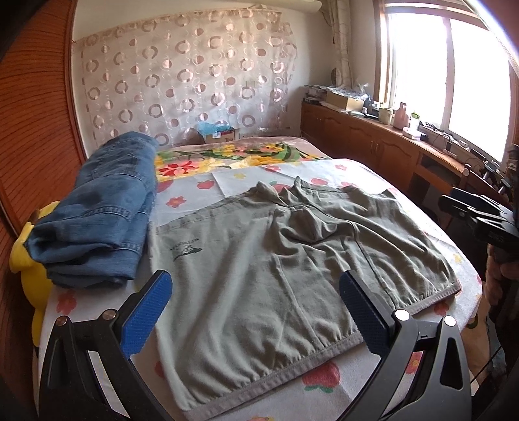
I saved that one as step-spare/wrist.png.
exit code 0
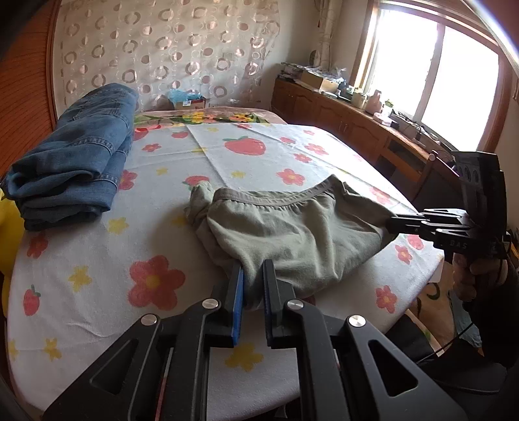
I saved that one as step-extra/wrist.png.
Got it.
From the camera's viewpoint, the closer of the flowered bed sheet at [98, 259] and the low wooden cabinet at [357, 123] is the flowered bed sheet.
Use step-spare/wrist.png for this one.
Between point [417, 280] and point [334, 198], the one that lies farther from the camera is point [334, 198].
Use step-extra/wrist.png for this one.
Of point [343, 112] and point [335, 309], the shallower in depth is point [335, 309].
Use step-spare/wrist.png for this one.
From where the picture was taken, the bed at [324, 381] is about 12 centimeters away.
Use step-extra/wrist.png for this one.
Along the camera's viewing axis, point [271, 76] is 186 centimeters out.
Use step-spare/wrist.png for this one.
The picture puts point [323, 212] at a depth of 28 centimeters.
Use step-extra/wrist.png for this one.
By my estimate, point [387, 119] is 117 centimeters from the camera.
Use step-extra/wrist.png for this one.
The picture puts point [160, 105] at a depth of 158 centimeters.
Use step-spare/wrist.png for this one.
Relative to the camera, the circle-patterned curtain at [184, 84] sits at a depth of 150 centimeters.
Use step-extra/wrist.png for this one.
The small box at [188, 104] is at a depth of 155 centimeters.
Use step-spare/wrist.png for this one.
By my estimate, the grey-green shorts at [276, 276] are 21 centimeters from the camera.
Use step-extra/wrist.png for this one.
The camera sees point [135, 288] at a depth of 14 centimeters.
